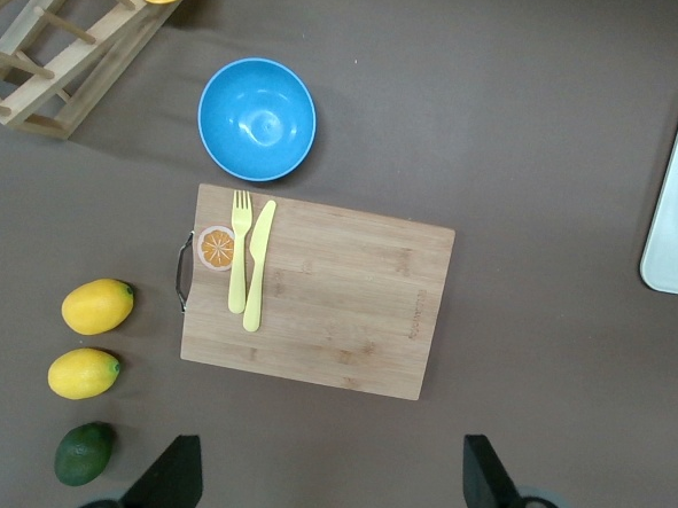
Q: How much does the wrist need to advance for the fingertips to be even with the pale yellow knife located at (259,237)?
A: 41.0 cm more.
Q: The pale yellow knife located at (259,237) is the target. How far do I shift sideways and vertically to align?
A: 12.0 cm to the left and 7.6 cm up to line up with the pale yellow knife located at (259,237).
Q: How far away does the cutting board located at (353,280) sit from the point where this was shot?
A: 57.9 cm, roughly.
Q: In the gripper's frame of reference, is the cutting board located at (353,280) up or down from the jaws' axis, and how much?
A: Should be 2.1 cm up.
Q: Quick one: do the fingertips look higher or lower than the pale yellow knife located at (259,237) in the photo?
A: In the photo, the fingertips appear lower than the pale yellow knife located at (259,237).
